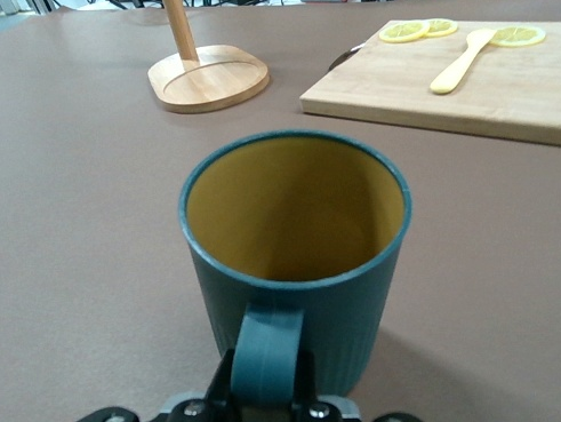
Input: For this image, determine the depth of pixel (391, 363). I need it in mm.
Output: 212 mm
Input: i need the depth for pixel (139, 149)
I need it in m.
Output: 0.453 m
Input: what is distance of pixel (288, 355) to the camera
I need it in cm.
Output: 11.8 cm
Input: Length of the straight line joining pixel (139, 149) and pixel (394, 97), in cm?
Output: 25.4 cm
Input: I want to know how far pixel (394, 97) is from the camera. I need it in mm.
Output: 405 mm
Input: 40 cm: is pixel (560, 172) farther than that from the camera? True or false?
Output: false
